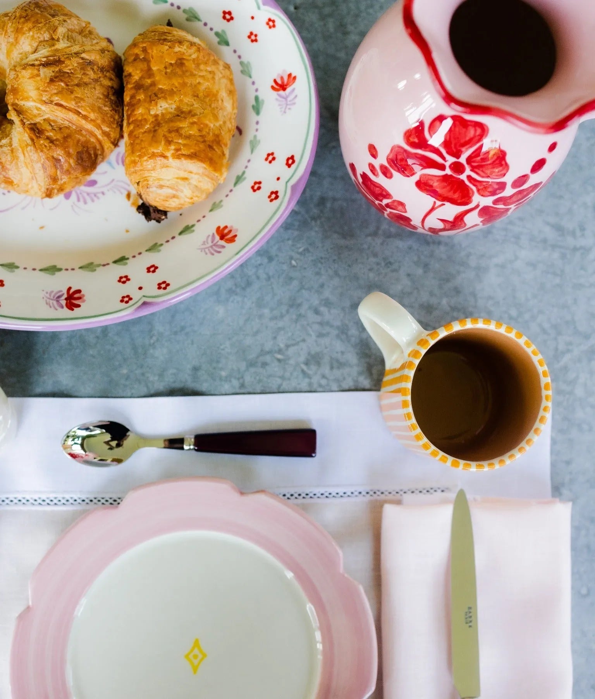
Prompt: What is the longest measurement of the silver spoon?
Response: 144mm.

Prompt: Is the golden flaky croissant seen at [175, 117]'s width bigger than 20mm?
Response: Yes.

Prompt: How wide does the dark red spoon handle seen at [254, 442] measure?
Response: 14mm.

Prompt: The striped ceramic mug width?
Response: 84mm.

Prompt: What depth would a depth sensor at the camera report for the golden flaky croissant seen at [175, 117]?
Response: 440mm.

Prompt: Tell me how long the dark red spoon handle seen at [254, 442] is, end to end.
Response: 86mm.

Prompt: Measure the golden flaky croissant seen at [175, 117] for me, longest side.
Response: 100mm.

